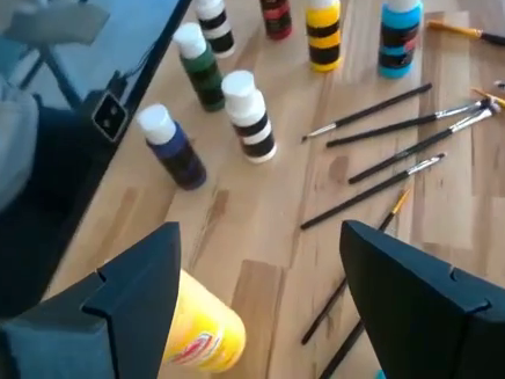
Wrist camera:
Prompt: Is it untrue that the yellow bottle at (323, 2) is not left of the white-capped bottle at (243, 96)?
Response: No

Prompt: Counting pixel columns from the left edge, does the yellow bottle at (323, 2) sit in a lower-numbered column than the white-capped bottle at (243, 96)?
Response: No

